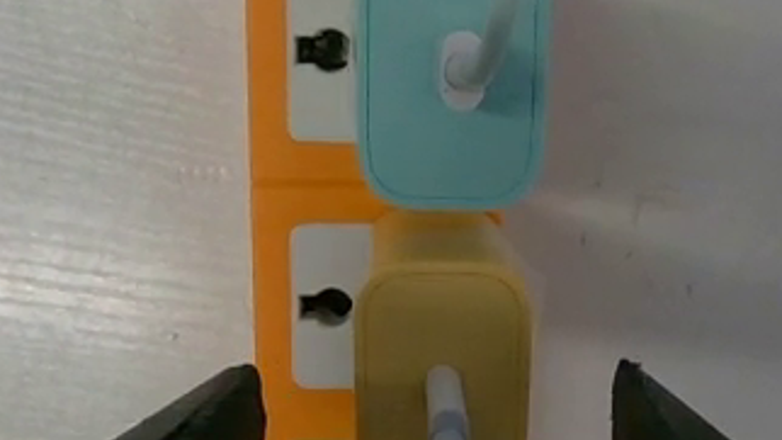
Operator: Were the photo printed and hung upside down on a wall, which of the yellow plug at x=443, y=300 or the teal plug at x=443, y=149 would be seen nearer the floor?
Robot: the teal plug
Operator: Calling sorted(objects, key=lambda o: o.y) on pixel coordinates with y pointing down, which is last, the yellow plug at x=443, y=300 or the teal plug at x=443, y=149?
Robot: the yellow plug
